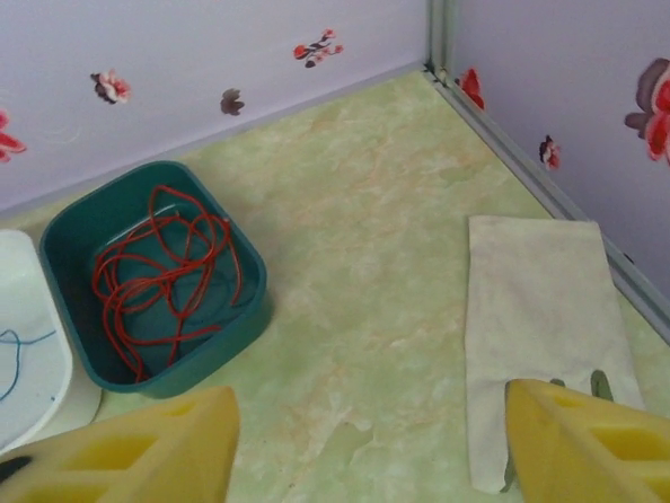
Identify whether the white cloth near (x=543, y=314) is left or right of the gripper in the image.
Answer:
right
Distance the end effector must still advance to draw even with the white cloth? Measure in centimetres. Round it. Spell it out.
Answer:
twenty-six centimetres
